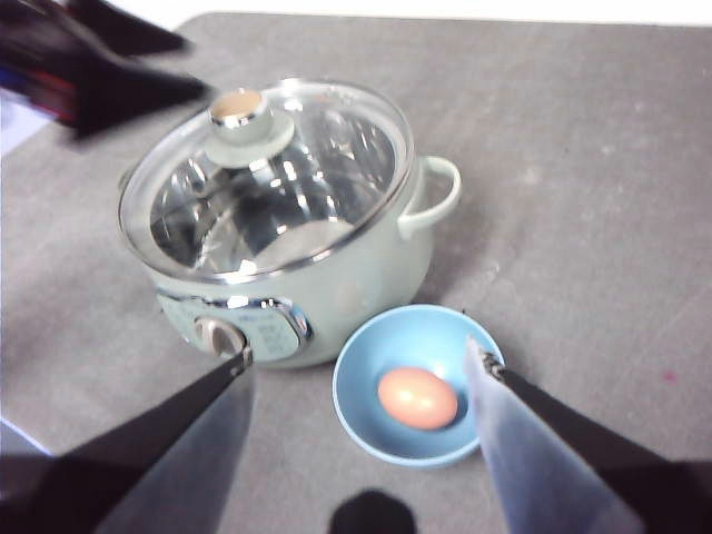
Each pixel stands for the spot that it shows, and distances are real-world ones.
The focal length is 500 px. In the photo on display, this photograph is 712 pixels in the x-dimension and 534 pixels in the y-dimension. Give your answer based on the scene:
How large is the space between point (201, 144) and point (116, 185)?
0.28m

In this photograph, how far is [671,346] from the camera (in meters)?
0.38

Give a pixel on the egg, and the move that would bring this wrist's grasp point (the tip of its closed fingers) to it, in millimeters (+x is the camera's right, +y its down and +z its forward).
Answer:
(417,398), offset (38, 69, 223)

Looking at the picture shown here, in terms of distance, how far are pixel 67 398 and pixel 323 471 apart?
0.828ft

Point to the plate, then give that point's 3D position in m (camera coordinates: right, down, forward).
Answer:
(367, 427), at (0.002, 0.115, 0.356)

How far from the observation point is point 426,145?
1.982ft

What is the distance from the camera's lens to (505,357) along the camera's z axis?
1.329 feet

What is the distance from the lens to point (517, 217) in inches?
19.73

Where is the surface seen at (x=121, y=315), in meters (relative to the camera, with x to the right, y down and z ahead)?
(-0.245, 0.051, 0.508)

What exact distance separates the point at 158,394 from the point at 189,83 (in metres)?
0.28

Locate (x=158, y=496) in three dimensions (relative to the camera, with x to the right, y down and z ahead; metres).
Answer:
(-0.033, 0.037, 0.080)

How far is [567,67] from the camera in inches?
25.61

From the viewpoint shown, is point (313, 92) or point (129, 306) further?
point (129, 306)

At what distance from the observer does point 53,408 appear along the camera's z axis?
44.7 cm

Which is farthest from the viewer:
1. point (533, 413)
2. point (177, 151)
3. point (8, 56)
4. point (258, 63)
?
point (258, 63)

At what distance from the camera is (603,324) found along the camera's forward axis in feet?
1.34

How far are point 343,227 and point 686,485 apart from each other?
46.8 centimetres

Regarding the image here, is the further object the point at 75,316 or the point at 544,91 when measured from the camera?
the point at 544,91

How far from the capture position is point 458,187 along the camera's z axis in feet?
1.20
